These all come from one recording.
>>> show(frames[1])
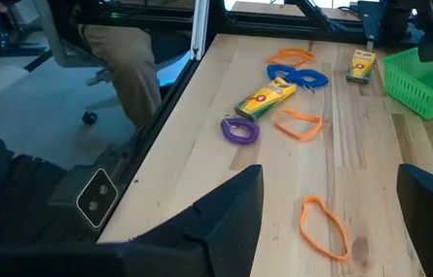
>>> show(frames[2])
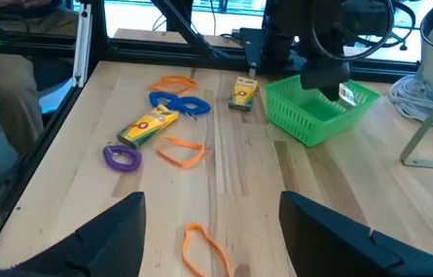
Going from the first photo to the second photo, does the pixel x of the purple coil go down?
yes
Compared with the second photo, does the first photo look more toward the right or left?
left
